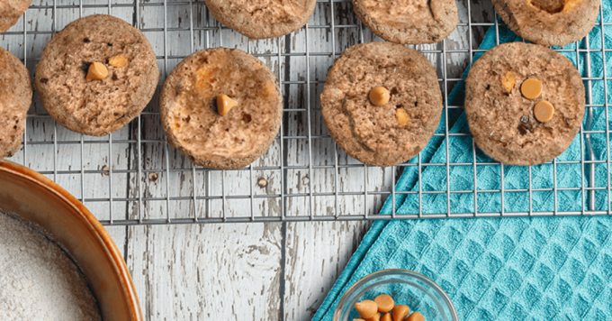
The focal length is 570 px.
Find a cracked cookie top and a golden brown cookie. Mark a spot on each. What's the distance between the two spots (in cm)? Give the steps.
Cracked cookie top: pixel (388, 118), depth ~ 27.4 cm
Golden brown cookie: pixel (210, 101), depth ~ 27.1 cm
Difference across the image ~ 8.6 cm
Depth difference = 27.4 - 27.1 = 0.3 cm
Straight-line distance = sqrt(difference across the image**2 + depth difference**2) = sqrt(8.6**2 + 0.3**2) = 8.6 cm
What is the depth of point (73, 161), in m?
0.292
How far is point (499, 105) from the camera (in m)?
0.275
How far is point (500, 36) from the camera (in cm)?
29.0
